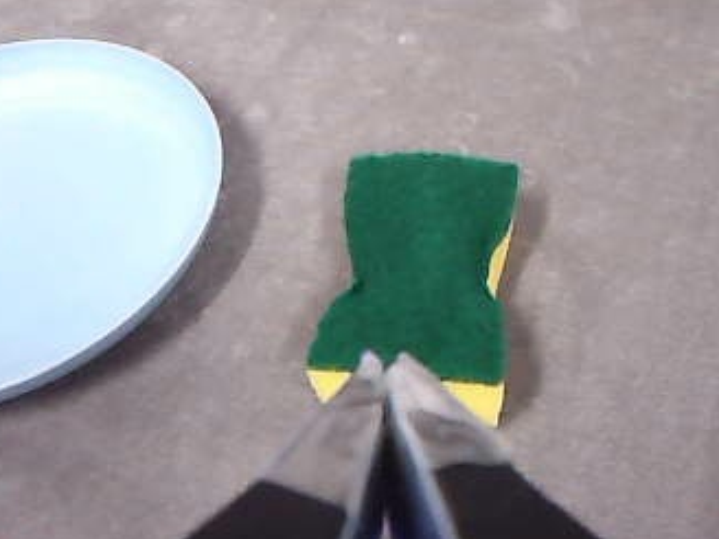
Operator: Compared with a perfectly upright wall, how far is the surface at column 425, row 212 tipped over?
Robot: ~81 degrees
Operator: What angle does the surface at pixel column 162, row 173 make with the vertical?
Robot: ~72 degrees
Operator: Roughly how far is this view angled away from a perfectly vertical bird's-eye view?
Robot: ~38 degrees
